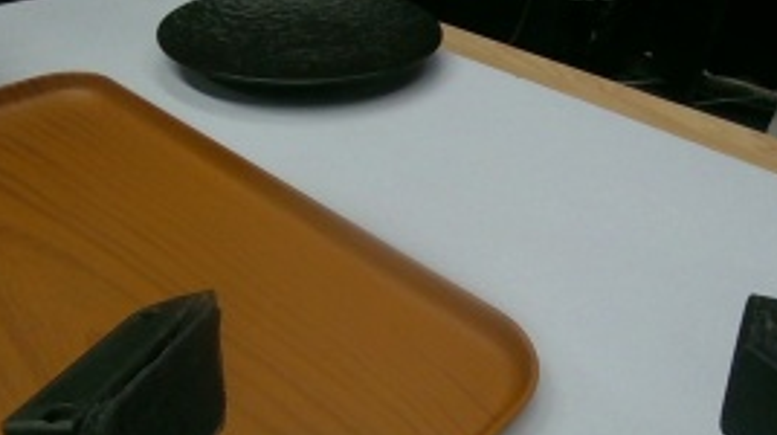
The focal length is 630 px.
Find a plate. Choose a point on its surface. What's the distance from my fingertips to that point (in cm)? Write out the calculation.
Where the fingertips would meet: pixel (460, 335), depth ≈ 11.2 cm
Plate: pixel (297, 36), depth ≈ 48.0 cm
Forward = object depth − fingertip depth = 48.0 − 11.2 = 36.8 cm
Right of the fingertips ≈ -9.5 cm
Down from the fingertips ≈ -20.7 cm
Distance = √(forward² + right² + down²) = √(36.8² + (-9.5)² + (-20.7)²) = 43.3 cm
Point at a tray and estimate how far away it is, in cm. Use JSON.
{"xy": [21, 210], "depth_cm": 31.7}
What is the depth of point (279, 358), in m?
0.252
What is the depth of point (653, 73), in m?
1.916
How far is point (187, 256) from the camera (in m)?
0.295
